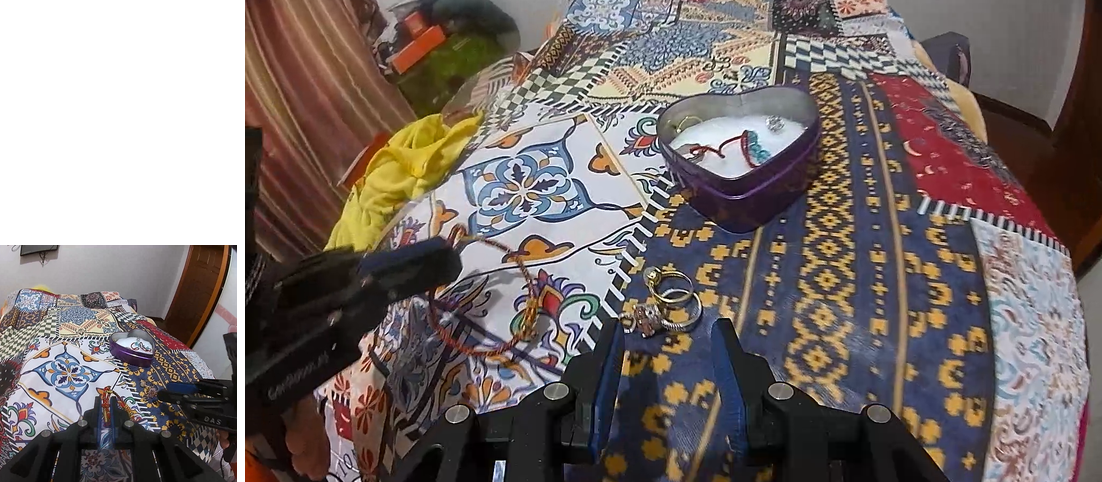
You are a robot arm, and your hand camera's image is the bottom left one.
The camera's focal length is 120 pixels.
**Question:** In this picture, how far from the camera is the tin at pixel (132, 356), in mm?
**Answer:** 227 mm

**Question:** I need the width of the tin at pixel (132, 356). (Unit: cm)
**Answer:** 9.5 cm

